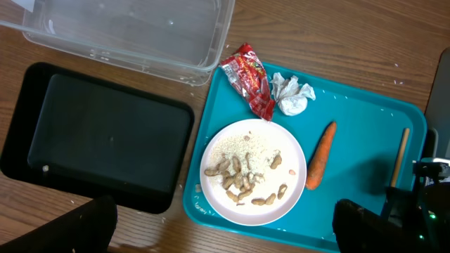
Q: Suppose the red wrapper leans over sideways onto the carrot. Which side of the red wrapper should be propped, right or left, camera's view?
A: Right.
Q: Suppose each object is pasted where the other one was. Is the red wrapper now to the right or left of the carrot?
A: Right.
Q: I want to add a text label beside the tissue on its side away from the gripper. Should it go to the left or right of the tissue?
A: Right.
